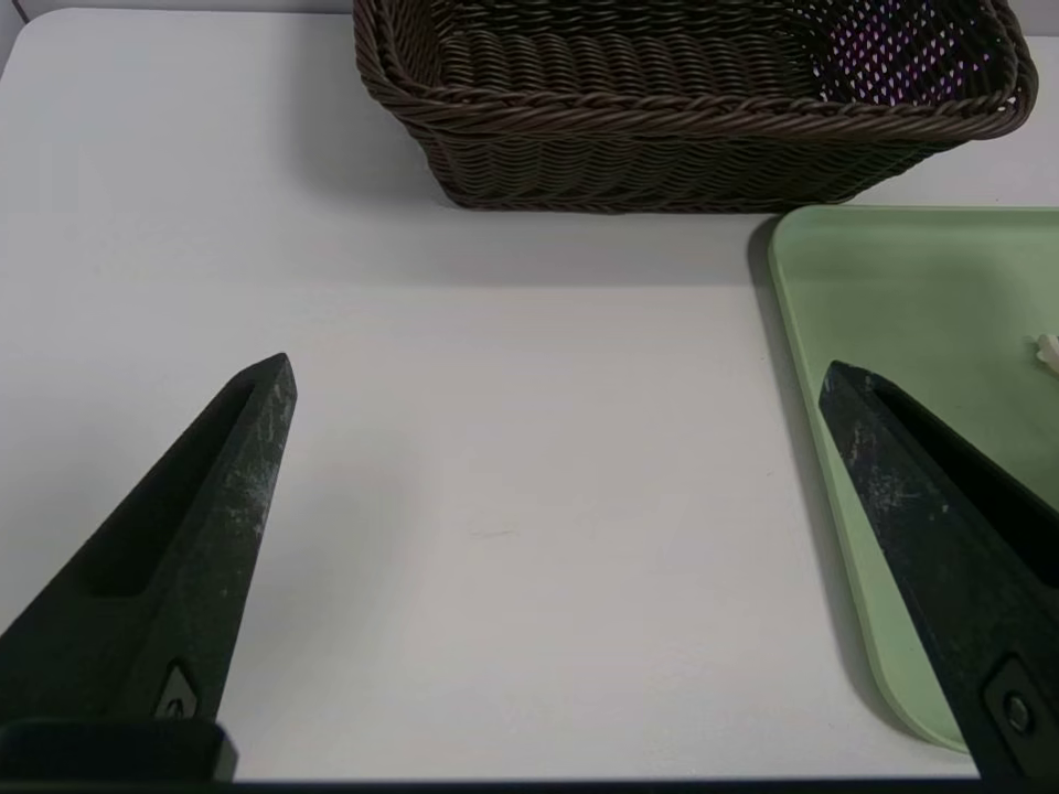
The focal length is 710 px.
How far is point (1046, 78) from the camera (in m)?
0.465
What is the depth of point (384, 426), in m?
0.324
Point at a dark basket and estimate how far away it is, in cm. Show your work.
Location: (597, 106)
Endpoints: (384, 105), (1031, 105)
Span in the image = 1031 - 384 = 647 px
Actual span ≈ 27.5 cm
Depth = focal length * actual span / span in the image = 710 * 27.5 / 647 = 30.2 cm
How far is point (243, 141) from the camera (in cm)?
39.6
